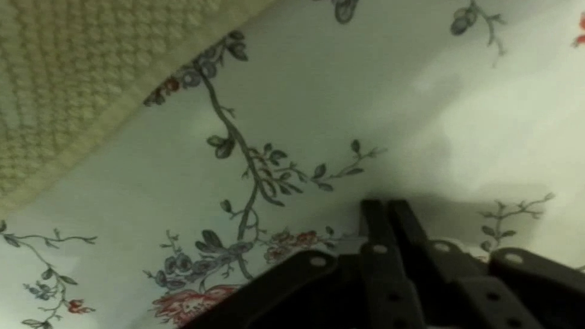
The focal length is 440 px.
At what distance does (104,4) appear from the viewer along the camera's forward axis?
0.112 m

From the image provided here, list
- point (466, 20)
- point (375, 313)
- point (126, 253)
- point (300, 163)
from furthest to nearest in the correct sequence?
1. point (126, 253)
2. point (300, 163)
3. point (466, 20)
4. point (375, 313)

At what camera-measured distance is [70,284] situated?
178mm

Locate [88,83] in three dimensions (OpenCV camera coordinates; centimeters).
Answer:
(-5.8, -2.3, 12.9)

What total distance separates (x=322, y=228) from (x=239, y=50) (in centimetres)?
6.9

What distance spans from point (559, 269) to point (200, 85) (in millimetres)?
114

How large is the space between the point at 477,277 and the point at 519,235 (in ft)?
0.226

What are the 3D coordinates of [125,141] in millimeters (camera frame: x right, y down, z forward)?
(-55, -7, 147)

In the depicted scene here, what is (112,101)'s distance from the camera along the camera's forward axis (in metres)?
0.135

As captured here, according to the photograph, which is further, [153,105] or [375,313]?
[153,105]

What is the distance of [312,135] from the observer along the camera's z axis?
0.144 metres

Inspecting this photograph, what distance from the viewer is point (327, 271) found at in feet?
0.372

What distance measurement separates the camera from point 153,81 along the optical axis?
5.19 inches

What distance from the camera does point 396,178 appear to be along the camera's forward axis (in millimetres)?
151

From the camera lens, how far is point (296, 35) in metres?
0.130

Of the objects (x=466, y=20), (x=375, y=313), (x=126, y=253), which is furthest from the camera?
(x=126, y=253)

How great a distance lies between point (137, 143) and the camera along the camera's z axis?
0.148m

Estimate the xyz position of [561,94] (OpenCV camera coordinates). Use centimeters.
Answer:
(8.3, -2.2, 13.4)

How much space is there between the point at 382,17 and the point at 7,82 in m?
0.098

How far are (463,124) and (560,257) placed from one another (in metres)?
0.073

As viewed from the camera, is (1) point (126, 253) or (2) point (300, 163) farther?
(1) point (126, 253)

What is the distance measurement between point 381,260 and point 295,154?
0.156 ft

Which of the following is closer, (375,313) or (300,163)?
(375,313)
